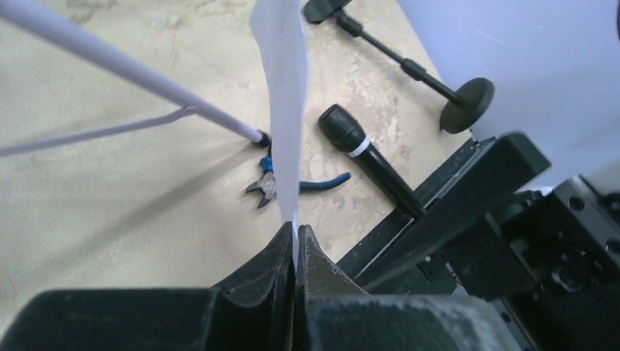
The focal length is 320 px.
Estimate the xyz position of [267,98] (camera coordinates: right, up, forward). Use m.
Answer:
(-0.061, 0.103, 0.413)

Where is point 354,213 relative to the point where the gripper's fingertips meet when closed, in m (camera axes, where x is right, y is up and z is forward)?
(0.063, -0.027, 0.292)

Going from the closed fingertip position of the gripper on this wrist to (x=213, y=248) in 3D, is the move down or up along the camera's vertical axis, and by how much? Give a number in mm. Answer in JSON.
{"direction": "down", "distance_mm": 51}

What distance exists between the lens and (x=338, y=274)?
0.085 m

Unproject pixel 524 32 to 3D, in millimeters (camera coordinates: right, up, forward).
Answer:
(381, 261, 565)

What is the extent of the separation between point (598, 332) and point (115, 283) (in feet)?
1.092

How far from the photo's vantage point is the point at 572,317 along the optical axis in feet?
0.482

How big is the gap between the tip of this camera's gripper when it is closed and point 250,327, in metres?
0.102

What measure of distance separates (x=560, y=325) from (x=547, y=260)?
0.033 m

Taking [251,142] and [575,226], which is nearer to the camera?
[575,226]

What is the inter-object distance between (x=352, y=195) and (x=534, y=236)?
0.293 m

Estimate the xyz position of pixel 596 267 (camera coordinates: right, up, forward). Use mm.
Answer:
(125, -40, 139)

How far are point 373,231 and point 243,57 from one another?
0.969 feet

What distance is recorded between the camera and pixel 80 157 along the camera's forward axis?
0.288m

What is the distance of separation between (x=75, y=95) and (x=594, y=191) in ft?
1.296

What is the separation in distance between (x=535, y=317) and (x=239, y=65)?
0.387m

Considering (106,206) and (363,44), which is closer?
(106,206)

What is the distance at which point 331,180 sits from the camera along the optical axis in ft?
1.369

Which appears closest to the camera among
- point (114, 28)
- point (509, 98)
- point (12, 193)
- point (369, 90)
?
point (12, 193)

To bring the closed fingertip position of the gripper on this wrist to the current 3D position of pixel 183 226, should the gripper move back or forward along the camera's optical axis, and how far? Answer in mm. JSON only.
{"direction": "forward", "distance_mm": 170}

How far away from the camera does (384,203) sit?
47.5 cm

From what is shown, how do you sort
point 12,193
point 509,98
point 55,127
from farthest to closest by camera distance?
point 509,98 → point 55,127 → point 12,193

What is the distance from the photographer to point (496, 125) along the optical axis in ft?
2.211

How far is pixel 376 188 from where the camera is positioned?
0.474 metres

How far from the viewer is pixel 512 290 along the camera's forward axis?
16.7 cm

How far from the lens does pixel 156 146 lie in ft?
1.067

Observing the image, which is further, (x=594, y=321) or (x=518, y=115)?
(x=518, y=115)
